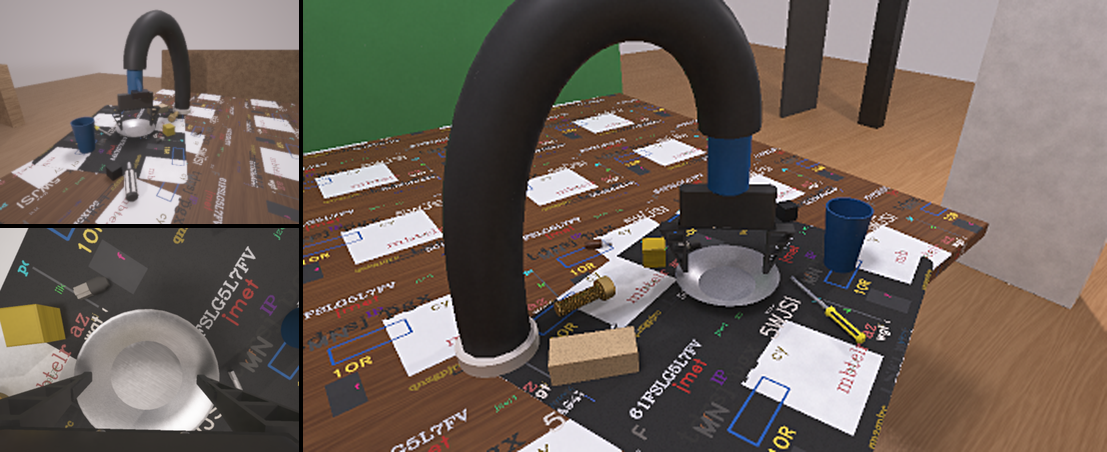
From the camera, how far is the plug at (91, 287)? -> 126 mm.
What's the distance from my viewpoint to pixel (227, 382)? -> 156 mm.
What's the depth to the plate at (145, 373)? -> 147 mm.
